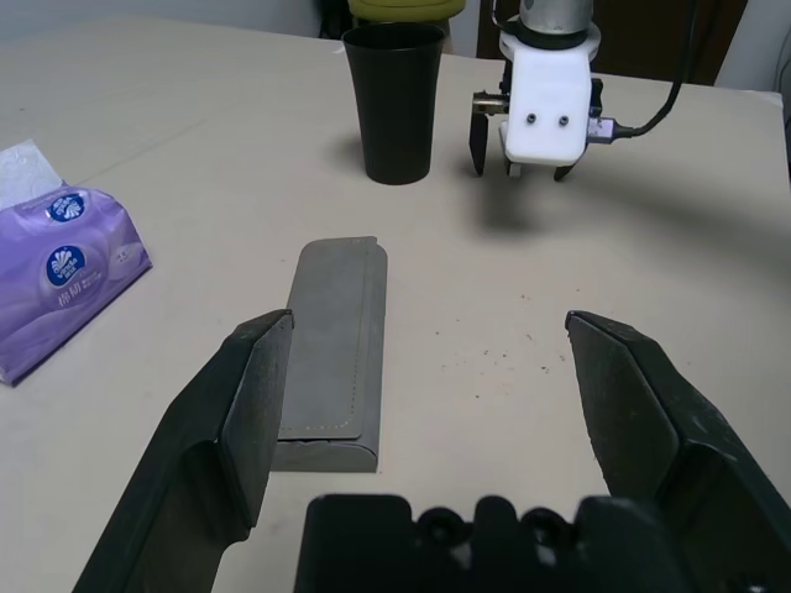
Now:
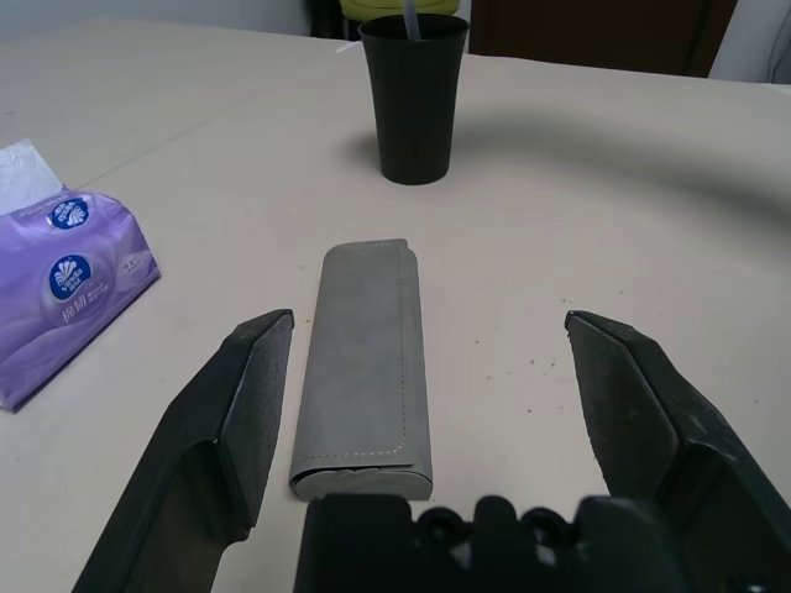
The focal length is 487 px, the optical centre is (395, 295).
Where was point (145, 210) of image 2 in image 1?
[137, 206]
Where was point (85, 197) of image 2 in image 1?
[82, 192]
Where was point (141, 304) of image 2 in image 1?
[132, 292]
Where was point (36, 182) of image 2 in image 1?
[38, 178]
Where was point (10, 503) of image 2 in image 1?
[6, 464]
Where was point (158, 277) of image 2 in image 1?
[150, 267]
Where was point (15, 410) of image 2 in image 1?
[13, 385]
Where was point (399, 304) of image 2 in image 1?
[363, 296]
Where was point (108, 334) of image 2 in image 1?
[100, 318]
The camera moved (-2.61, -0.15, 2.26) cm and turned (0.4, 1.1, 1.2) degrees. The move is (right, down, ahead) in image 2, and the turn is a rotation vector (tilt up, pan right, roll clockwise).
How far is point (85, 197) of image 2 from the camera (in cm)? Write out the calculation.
Match in image 1: (82, 192)
Lens distortion: small
Corrected for the turn = (82, 192) rotated by (-0.4, -1.1, -1.2) degrees = (67, 201)
Disparity in x = 67 - 85 = -18 px
Pixels from centre = 67 - 395 = -328 px
Depth = (focal length × move right - pixels from centre × move ahead) / disparity = (487 × (-2.61) - (-328) × 2.26) / (-18) = (-1271.07 - (-741.28)) / (-18) = -529.79 / (-18) = 29.4 cm
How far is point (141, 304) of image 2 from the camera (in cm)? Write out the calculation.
Match in image 1: (132, 292)
Lens distortion: small
Corrected for the turn = (132, 292) rotated by (-0.4, -1.1, -1.2) degrees = (120, 301)
Disparity in x = 120 - 141 = -21 px
Pixels from centre = 120 - 395 = -275 px
Depth = (focal length × move right - pixels from centre × move ahead) / disparity = (487 × (-2.61) - (-275) × 2.26) / (-21) = (-1271.07 - (-621.5)) / (-21) = -649.57 / (-21) = 30.9 cm
